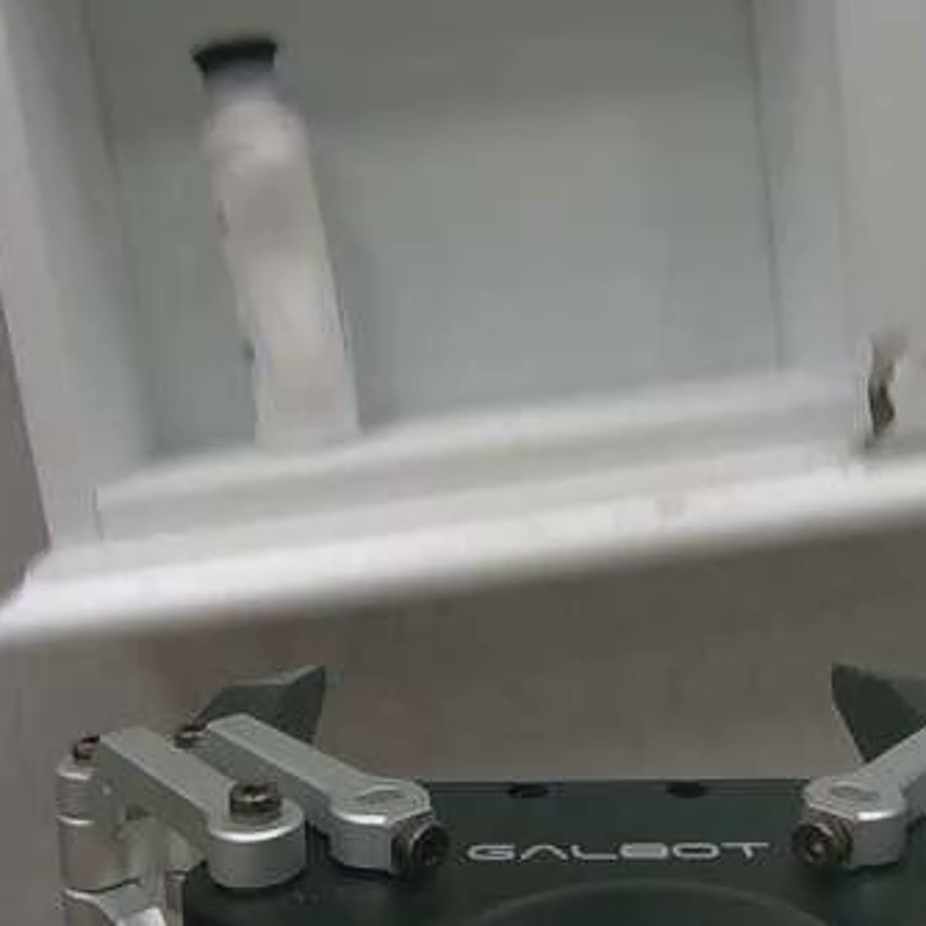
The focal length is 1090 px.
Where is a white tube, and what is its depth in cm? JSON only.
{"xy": [273, 256], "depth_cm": 43.9}
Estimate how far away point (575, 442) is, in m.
0.435
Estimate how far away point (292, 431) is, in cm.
45.0
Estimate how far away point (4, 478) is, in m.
0.508
